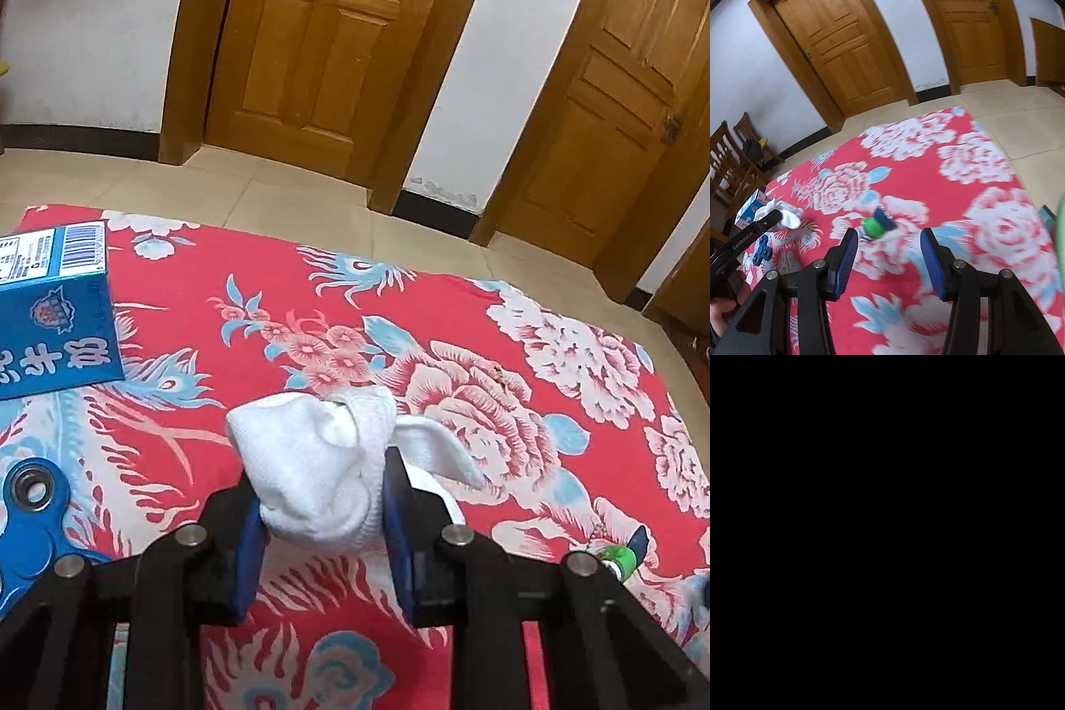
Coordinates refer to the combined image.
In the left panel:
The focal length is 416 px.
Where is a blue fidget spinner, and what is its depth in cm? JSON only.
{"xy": [13, 539], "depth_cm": 10.6}
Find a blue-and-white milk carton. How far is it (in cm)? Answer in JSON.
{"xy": [13, 309], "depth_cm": 12.4}
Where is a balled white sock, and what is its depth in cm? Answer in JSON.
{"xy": [328, 465], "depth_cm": 9.4}
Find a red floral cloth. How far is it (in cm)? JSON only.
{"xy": [402, 309], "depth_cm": 26.9}
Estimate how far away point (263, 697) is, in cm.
10.4
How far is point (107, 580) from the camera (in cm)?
6.3
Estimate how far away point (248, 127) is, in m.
1.624
